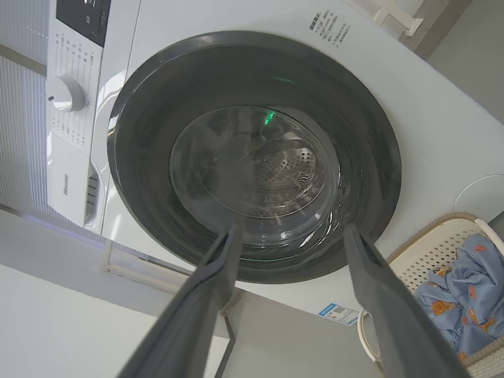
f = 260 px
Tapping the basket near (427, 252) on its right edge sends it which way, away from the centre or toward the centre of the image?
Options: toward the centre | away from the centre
toward the centre
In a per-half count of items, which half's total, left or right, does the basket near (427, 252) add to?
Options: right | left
right
